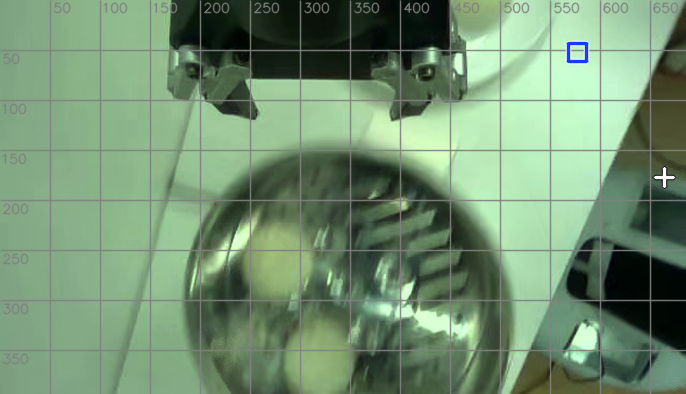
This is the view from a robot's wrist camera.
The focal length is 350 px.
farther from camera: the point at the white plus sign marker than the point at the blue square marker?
yes
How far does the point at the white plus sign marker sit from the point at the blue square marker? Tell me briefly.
They're about 699 mm apart.
